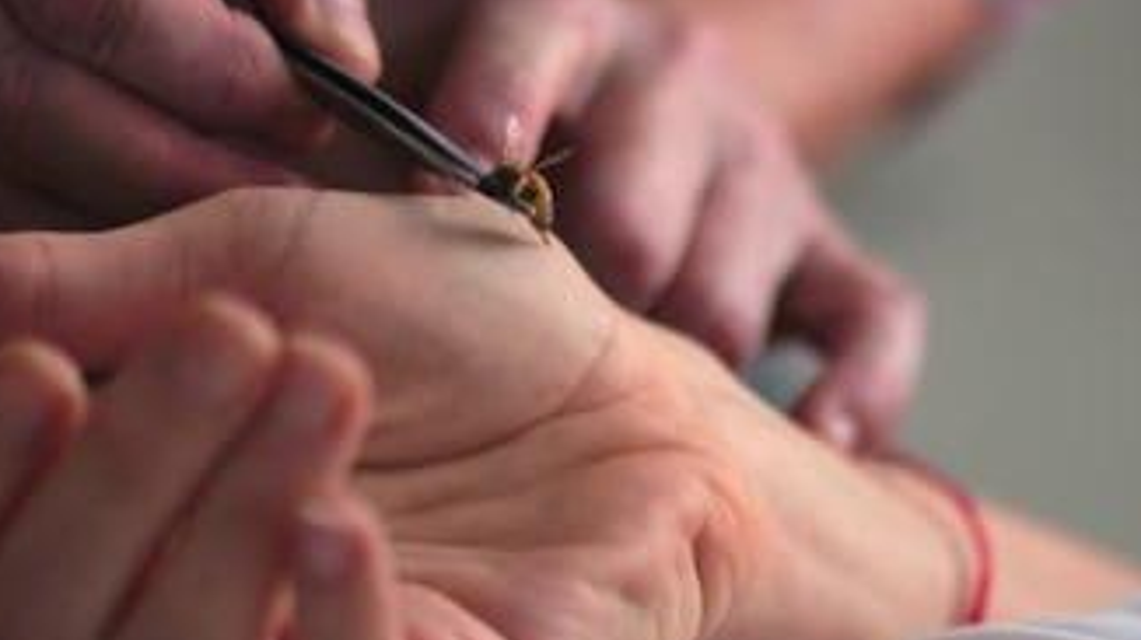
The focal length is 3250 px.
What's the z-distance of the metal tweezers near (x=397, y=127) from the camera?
0.510 m
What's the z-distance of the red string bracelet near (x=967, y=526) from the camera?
0.621 m
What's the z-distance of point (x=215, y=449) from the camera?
0.426 m
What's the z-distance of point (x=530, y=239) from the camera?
0.516 m
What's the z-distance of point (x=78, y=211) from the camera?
0.533 m
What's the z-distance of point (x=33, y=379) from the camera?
0.423 m
